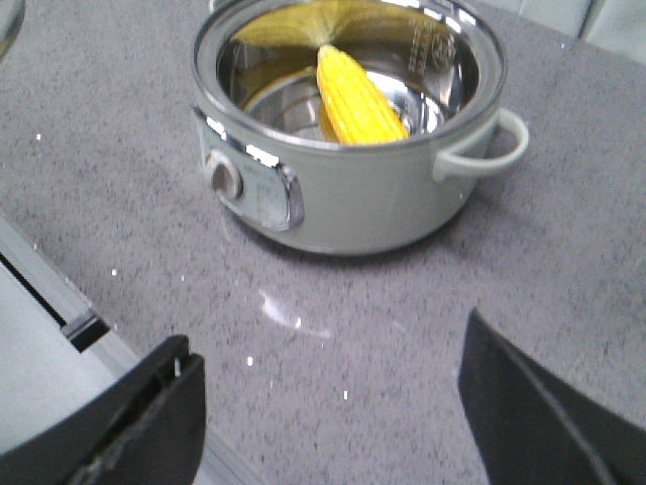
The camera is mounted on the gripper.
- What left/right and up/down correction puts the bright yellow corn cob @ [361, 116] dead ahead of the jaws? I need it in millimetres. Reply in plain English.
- 28 mm to the right and 17 mm up in the end effector's frame.
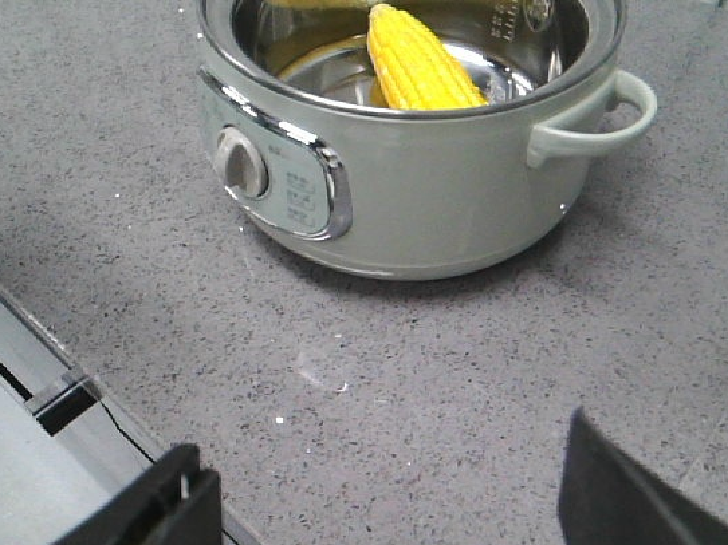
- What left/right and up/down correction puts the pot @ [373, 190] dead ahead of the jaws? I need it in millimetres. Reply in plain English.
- 5 mm to the left and 9 mm up in the end effector's frame.
